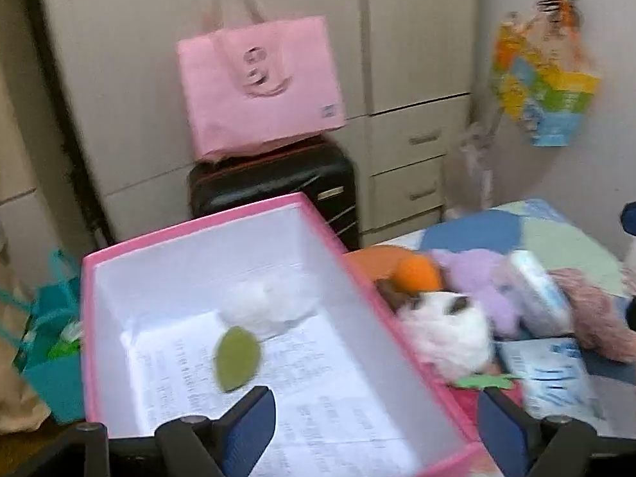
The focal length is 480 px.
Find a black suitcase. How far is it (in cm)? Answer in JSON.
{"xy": [314, 167], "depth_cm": 97.8}
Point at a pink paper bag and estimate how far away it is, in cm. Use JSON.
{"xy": [260, 86], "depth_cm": 90.0}
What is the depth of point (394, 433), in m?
0.36
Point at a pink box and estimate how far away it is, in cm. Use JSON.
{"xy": [153, 291], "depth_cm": 41.7}
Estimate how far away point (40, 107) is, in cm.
95.8
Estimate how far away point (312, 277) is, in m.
0.45
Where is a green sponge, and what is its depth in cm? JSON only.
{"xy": [239, 352], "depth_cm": 39.0}
